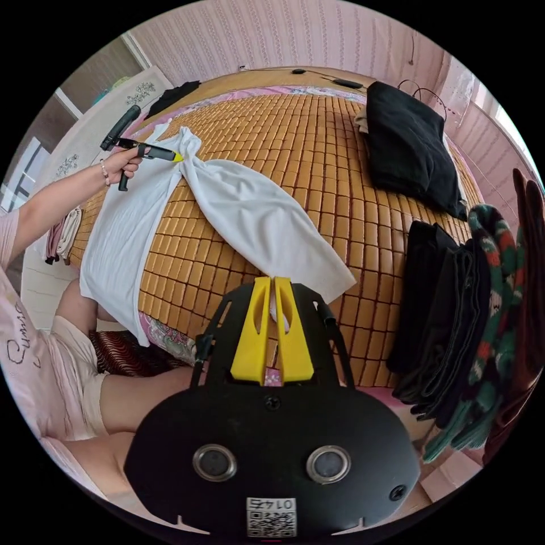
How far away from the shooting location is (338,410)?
4.0cm

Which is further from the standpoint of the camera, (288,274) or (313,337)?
(288,274)

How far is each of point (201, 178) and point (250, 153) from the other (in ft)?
0.39

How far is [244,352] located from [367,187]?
1.018 feet

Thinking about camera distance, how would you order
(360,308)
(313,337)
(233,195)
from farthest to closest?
(233,195)
(360,308)
(313,337)

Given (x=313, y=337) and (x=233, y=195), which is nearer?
(x=313, y=337)

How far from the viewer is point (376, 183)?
0.22m

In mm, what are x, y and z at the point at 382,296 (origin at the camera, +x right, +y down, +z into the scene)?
(151, 25, 192)

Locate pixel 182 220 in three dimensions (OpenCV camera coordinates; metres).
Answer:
(-0.175, -0.111, 0.265)

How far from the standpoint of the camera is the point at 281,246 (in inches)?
8.74

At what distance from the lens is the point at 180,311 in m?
0.23

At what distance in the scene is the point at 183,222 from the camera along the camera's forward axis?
0.26m

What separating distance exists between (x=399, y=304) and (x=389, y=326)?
3.5 cm

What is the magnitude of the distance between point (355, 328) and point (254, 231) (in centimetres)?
19.7

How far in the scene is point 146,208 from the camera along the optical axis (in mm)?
298

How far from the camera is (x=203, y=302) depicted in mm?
228

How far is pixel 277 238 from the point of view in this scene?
0.733ft

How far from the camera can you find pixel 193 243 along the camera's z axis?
0.25 m

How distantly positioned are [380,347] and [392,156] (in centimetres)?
31.9

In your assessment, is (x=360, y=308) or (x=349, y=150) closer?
(x=360, y=308)

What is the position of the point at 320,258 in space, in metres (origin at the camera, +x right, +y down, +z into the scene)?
(0.063, -0.027, 0.212)

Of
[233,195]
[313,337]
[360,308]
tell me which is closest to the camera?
[313,337]

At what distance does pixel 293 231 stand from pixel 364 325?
0.541ft
